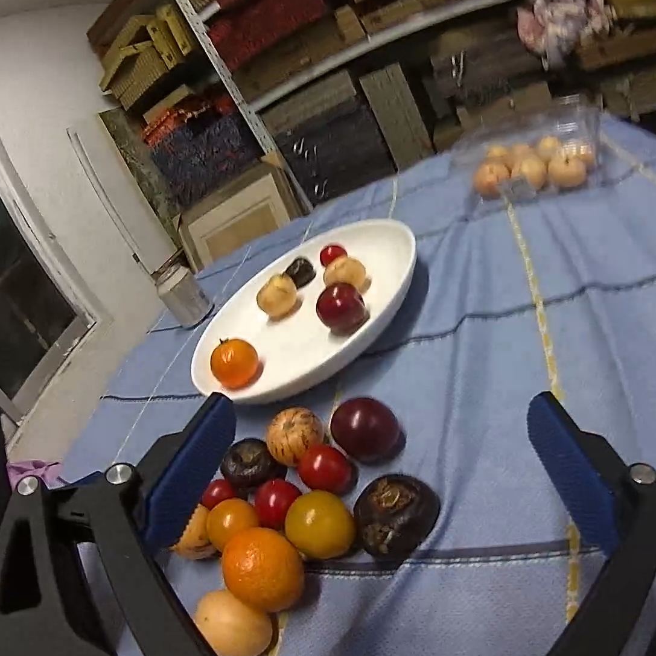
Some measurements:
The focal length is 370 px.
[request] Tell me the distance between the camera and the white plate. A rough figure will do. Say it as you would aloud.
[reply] Eleven inches.
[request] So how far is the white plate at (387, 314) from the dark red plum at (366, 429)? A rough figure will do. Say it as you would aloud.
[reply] Four inches.
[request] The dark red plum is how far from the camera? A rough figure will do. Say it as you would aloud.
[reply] Eight inches.
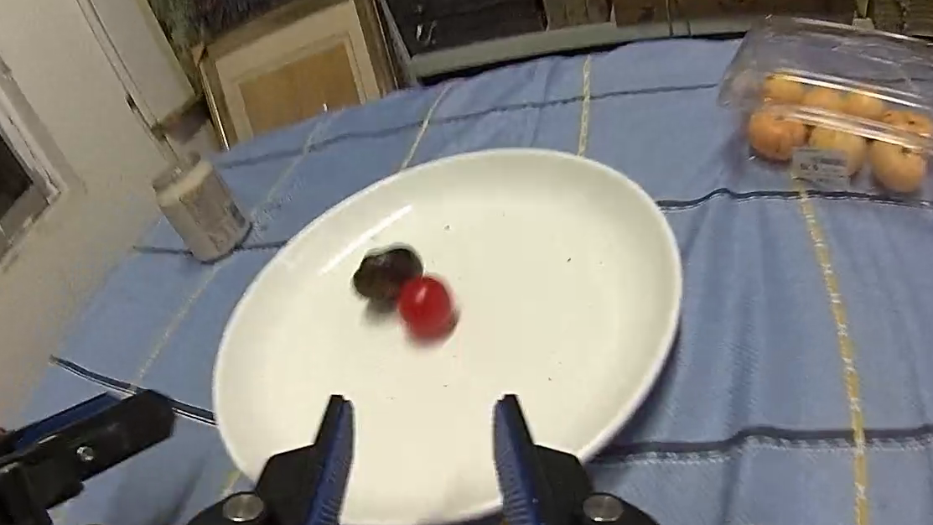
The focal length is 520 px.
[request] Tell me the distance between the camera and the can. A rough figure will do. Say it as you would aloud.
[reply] Seventeen inches.
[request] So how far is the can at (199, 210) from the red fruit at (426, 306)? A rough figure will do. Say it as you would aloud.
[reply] Eleven inches.
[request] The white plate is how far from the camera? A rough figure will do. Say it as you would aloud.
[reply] Eleven inches.
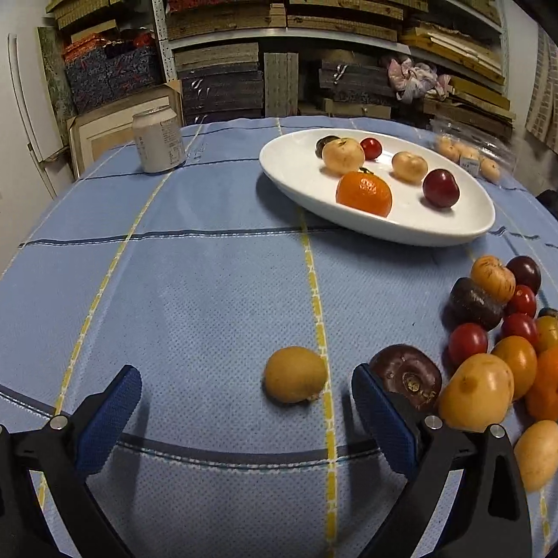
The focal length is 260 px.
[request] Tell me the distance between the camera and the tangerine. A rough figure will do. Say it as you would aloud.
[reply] Seven inches.
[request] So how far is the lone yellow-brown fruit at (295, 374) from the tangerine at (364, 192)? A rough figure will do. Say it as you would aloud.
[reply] Six inches.
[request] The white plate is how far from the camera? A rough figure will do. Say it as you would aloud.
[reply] Ten inches.
